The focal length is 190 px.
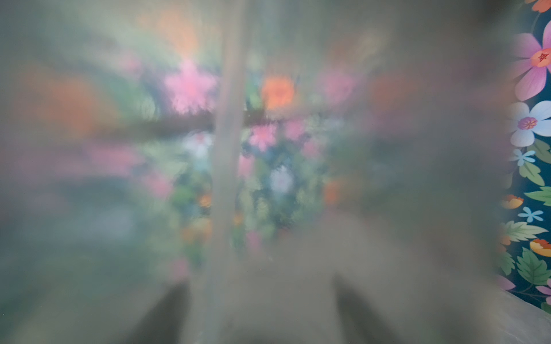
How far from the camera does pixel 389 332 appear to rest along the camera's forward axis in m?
0.062

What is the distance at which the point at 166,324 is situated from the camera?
0.228 feet

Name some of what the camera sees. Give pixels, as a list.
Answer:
- dip tube (228, 163)
- grey spray bottle (387, 178)
